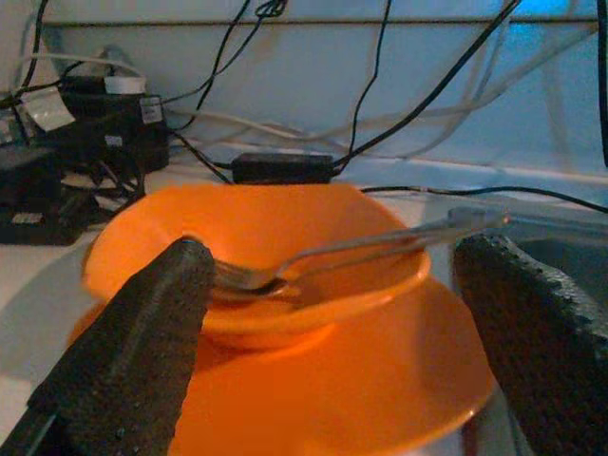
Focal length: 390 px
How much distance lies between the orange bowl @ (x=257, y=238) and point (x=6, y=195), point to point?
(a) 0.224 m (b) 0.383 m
a
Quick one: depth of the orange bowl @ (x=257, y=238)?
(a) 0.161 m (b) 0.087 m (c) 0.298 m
c
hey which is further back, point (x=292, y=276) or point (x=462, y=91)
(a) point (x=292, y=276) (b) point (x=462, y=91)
b
